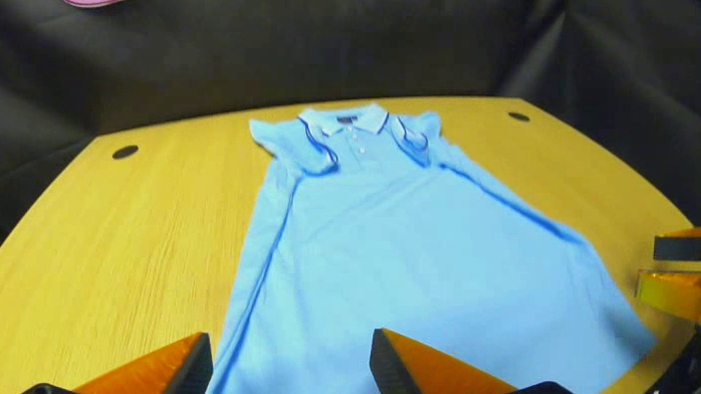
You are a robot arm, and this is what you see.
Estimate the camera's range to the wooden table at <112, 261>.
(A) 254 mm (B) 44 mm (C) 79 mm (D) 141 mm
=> (A) 254 mm
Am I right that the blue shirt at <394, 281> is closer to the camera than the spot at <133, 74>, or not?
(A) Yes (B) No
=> (A) Yes
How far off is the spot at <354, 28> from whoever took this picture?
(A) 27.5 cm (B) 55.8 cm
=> (B) 55.8 cm
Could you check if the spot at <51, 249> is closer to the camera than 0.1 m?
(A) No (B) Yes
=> (A) No
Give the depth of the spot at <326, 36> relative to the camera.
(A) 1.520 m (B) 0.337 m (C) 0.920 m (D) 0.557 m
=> (D) 0.557 m
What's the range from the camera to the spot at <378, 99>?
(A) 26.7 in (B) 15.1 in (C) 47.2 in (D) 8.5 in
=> (A) 26.7 in
